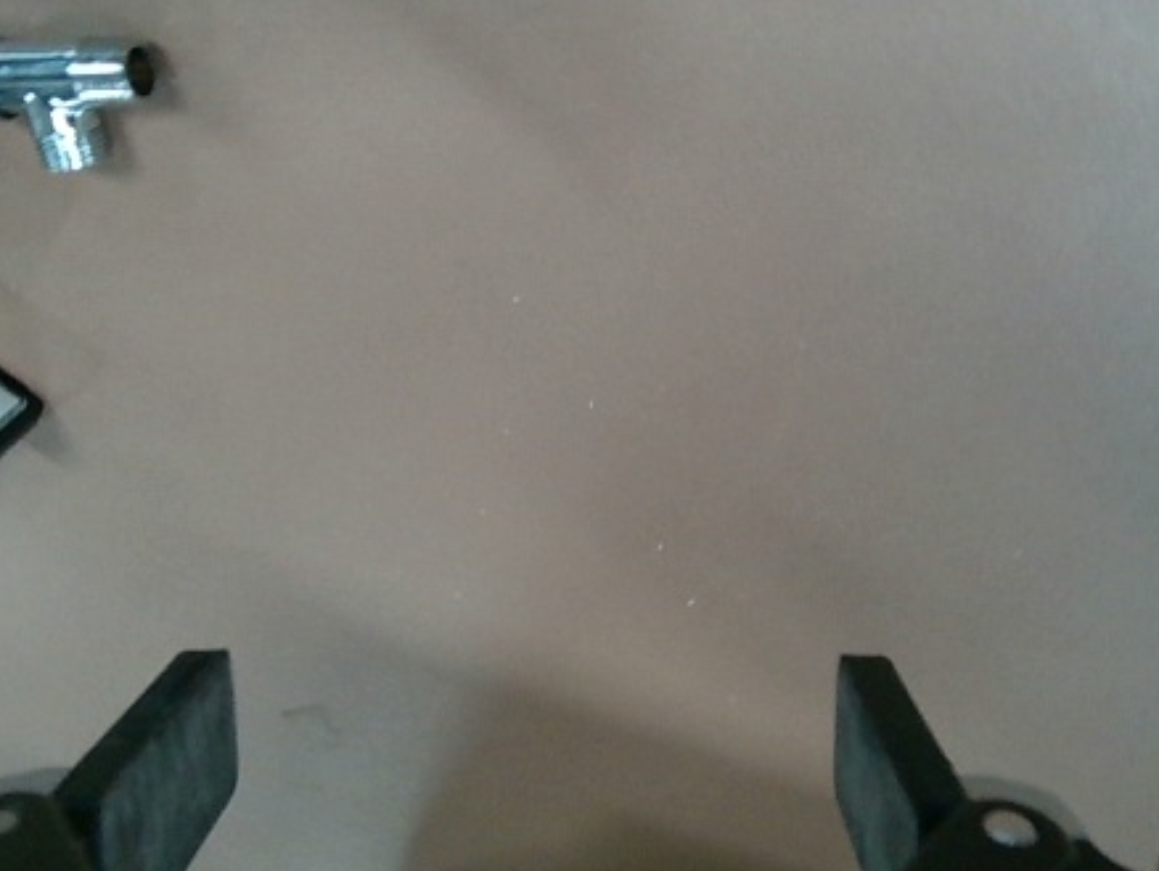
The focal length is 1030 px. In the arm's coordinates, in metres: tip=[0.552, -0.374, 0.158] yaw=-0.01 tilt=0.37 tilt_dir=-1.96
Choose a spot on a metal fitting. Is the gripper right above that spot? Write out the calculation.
Metal fitting: pixel (70, 80)
Spot straight below the gripper: (640, 301)
Error right in the picture ≈ -0.160 m
Error up in the picture ≈ 0.069 m
Picture right, in the arm's axes = (cos(yaw), sin(yaw)) = (cos(-0.01), sin(-0.01)) = (1.000, -0.010)
Picture up, in the arm's axes = (-sin(yaw), cos(yaw)) = (0.010, 1.000)
Move = error right · picture right + error up · picture up = -0.160 · (1.000, -0.010) + 0.069 · (0.010, 1.000) = (-0.159, 0.071) m
New position = tip + move = (0.552, -0.374) + (-0.159, 0.071) = (0.393, -0.303) m
Length of the move = √((-0.159)² + 0.071²) = 0.174 m
Lined up (within 0.02 m)? 0.174 ≥ 0.02, so no
